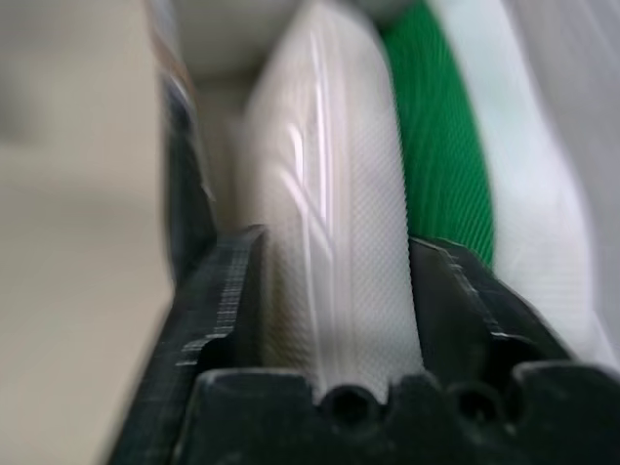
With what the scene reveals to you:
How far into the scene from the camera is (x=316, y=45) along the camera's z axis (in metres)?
0.11

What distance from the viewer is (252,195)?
0.10 meters

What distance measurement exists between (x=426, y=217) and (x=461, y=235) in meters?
0.01

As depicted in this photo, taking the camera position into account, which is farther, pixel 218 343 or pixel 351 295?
pixel 351 295

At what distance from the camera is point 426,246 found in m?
0.09

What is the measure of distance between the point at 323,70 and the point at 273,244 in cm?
5.0

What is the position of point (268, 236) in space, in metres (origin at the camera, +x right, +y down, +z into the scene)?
(-0.010, 0.001, 0.095)

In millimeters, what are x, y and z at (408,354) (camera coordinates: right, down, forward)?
(22, 27, 86)

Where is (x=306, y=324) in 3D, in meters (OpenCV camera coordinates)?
(-0.001, 0.020, 0.084)

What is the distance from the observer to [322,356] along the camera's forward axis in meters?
0.08

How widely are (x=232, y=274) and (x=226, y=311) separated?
1.1 cm

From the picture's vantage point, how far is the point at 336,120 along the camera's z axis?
0.324ft

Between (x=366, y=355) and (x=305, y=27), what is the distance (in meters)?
0.09

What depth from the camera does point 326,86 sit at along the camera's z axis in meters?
0.10

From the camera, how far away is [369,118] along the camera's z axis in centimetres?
10.2

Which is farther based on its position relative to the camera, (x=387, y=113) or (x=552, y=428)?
(x=387, y=113)

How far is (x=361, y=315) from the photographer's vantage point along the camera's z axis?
8.4 cm

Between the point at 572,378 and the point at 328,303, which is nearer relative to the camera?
the point at 572,378

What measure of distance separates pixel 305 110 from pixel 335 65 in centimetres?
1.6

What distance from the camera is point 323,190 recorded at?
9.3cm
